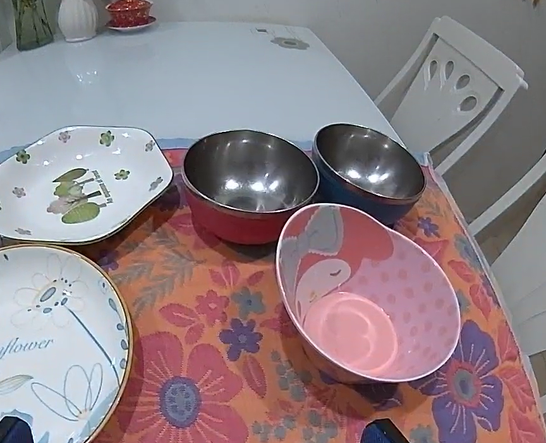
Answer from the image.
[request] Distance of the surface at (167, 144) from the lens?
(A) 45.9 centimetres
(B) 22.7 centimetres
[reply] (A)
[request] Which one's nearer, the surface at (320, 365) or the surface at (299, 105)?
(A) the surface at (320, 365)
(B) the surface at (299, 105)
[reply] (A)
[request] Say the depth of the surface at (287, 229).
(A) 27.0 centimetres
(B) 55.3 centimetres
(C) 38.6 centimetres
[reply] (A)
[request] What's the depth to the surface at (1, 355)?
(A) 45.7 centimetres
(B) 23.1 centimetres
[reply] (B)
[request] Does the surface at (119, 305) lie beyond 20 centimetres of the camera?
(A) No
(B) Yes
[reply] (B)
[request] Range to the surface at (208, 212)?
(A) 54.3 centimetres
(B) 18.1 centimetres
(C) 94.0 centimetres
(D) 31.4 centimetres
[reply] (D)
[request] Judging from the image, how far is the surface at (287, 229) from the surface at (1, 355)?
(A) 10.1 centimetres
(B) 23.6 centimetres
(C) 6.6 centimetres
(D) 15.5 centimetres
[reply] (B)
